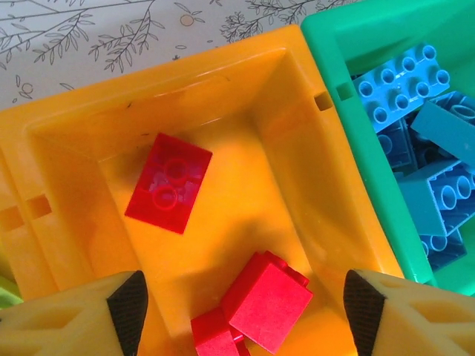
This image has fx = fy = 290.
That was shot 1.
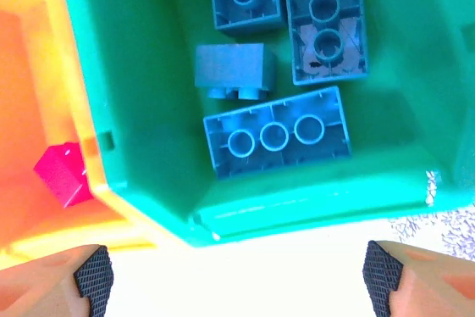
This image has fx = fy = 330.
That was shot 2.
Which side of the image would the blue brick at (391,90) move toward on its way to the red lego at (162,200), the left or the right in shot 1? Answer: left
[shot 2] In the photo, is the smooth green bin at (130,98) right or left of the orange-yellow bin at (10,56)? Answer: right
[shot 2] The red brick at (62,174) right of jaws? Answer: no
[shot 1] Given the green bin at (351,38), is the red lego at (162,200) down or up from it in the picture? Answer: down
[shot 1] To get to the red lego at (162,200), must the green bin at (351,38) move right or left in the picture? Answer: left
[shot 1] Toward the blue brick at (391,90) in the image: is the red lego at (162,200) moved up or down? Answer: up
